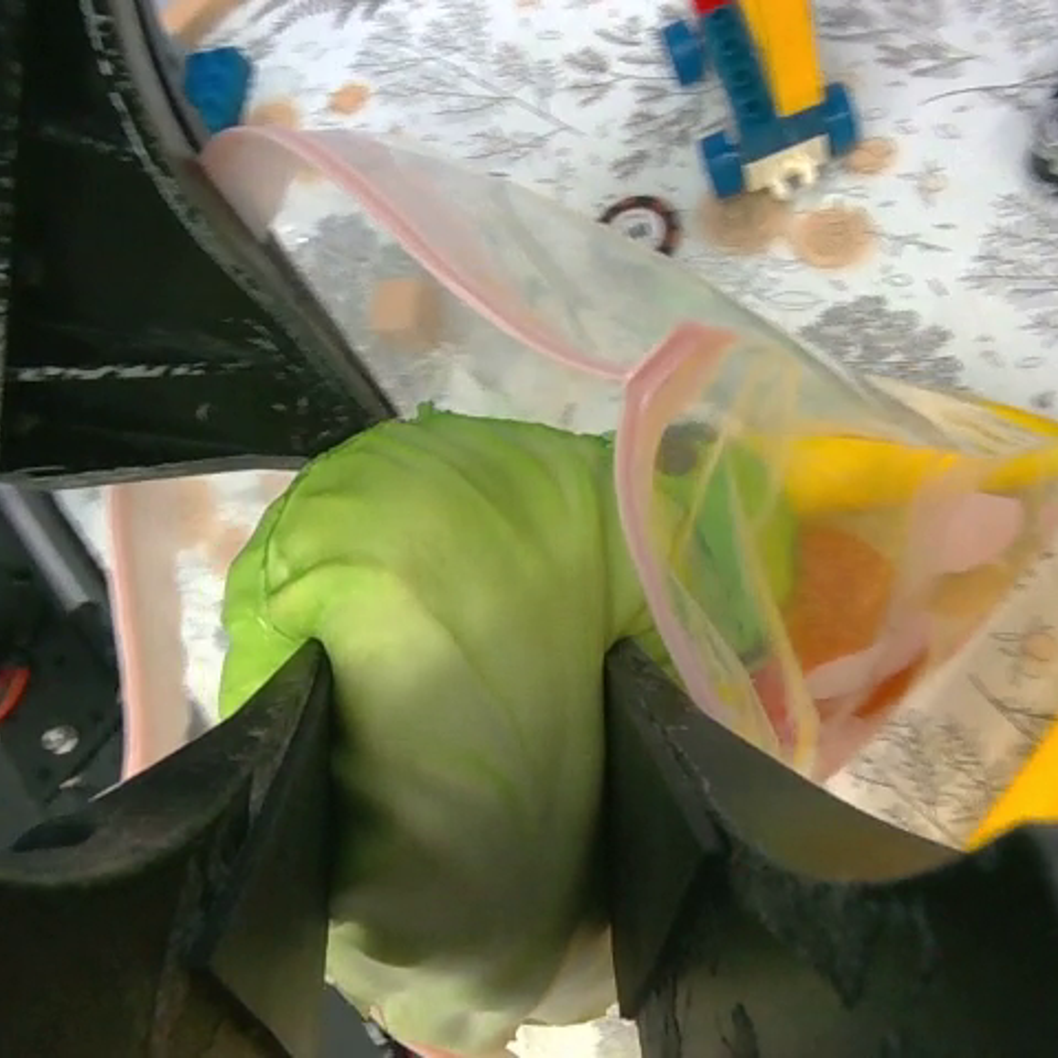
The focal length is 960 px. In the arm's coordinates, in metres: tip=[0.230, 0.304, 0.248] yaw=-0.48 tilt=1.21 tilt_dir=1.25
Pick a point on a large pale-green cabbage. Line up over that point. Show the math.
Large pale-green cabbage: pixel (459, 594)
Where the gripper would land: (471, 656)
Error right in the image ≈ 0.009 m
Error up in the image ≈ 0.004 m
Image right, in the arm's axes = (cos(yaw), sin(yaw)) = (cos(-0.48), sin(-0.48)) = (0.887, -0.462)
Image up, in the arm's axes = (-sin(yaw), cos(yaw)) = (0.462, 0.887)
Move = error right · image right + error up · image up = 0.009 · (0.887, -0.462) + 0.004 · (0.462, 0.887) = (0.010, -0.001) m
Target = tip + move = (0.230, 0.304) + (0.010, -0.001) = (0.240, 0.303) m
Distance to move = √(0.010² + (-0.001)²) = 0.010 m
Lined up before the move (within 0.02 m)? 0.010 < 0.02, so yes
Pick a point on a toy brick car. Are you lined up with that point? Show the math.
Toy brick car: pixel (768, 78)
Where the gripper would land: (471, 656)
Error right in the image ≈ 0.045 m
Error up in the image ≈ 0.251 m
Image right, in the arm's axes = (cos(yaw), sin(yaw)) = (cos(-0.48), sin(-0.48)) = (0.887, -0.462)
Image up, in the arm's axes = (-sin(yaw), cos(yaw)) = (0.462, 0.887)
Move = error right · image right + error up · image up = 0.045 · (0.887, -0.462) + 0.251 · (0.462, 0.887) = (0.156, 0.202) m
Target = tip + move = (0.230, 0.304) + (0.156, 0.202) = (0.386, 0.506) m
Distance to move = √(0.156² + 0.202²) = 0.255 m
Lined up (within 0.02 m)? 0.255 ≥ 0.02, so no
